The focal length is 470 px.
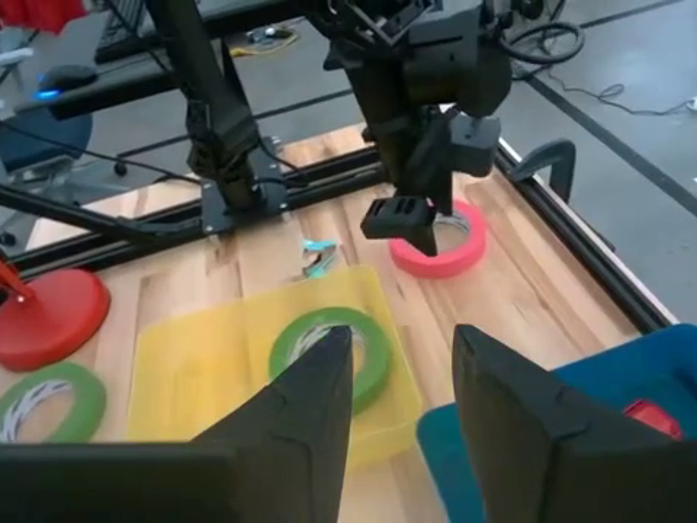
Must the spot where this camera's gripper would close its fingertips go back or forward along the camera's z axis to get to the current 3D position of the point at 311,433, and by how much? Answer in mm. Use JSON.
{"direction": "back", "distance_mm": 49}

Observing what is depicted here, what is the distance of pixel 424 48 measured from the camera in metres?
0.352

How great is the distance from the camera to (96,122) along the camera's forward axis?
3.112 metres

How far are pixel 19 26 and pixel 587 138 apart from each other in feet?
12.492

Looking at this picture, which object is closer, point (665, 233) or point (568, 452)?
point (568, 452)

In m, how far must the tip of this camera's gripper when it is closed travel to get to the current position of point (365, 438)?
0.296

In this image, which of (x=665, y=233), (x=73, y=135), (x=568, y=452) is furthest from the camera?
(x=73, y=135)

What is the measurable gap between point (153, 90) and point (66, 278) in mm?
578

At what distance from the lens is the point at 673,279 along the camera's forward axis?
4.875 feet

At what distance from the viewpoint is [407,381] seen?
463mm

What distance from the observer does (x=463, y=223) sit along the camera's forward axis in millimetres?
584

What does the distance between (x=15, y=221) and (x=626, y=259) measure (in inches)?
108.52

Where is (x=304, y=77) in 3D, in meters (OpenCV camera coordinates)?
(-0.281, -1.182, 3.045)

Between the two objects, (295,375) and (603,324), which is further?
(603,324)

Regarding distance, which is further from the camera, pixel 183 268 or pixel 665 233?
pixel 665 233

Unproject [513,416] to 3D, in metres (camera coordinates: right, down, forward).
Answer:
(0.026, 0.024, 0.073)

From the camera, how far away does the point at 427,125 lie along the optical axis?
0.419 metres

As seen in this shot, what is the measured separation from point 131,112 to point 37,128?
1189mm

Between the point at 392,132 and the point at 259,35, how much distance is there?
367.5cm

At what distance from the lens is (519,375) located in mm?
77

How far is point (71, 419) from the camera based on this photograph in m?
0.489

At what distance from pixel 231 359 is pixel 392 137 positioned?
0.973ft

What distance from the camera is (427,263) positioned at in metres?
0.542

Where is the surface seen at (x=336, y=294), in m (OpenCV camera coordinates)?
(-0.013, 0.037, 0.533)

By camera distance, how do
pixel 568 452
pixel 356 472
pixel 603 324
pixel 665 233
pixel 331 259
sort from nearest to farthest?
pixel 568 452 → pixel 356 472 → pixel 603 324 → pixel 331 259 → pixel 665 233

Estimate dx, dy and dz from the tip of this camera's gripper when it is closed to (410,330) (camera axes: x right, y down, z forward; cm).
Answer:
(5.4, 5.6, 40.2)

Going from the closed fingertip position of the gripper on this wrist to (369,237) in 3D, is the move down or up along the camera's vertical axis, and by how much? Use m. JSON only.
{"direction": "up", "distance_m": 0.041}
